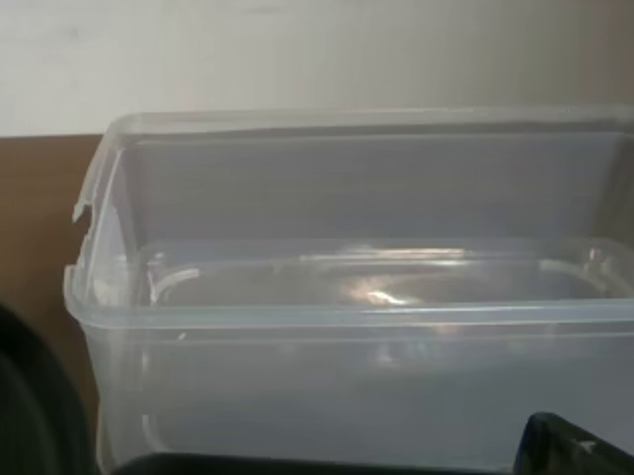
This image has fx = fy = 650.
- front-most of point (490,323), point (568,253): point (490,323)
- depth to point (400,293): 42 cm
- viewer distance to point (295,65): 59 cm
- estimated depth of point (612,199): 45 cm
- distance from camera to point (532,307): 26 cm
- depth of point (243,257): 44 cm
